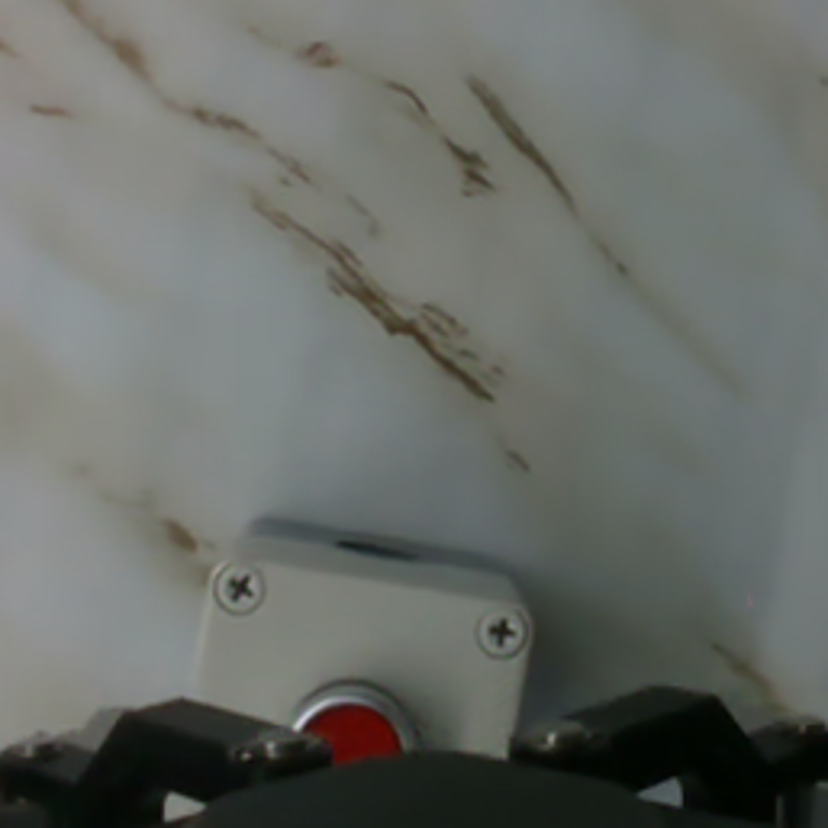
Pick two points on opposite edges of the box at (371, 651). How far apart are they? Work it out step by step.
True span: about 7.2 cm
Edge pixels: (200, 620), (523, 679)
Span in the image = sqrt((523 - 200)^2 + (679 - 620)^2) = 328 px
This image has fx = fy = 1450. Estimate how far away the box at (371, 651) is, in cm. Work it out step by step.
Depth = focal length * true span / span in the image = 1450 * 7.2 / 328 = 31.8 cm
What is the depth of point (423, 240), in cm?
40.9
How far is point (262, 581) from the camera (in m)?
0.321
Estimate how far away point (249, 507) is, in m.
0.403
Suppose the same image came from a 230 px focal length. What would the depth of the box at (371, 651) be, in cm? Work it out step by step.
Depth = focal length * true span / span in the image = 230 * 7.2 / 328 = 5.0 cm
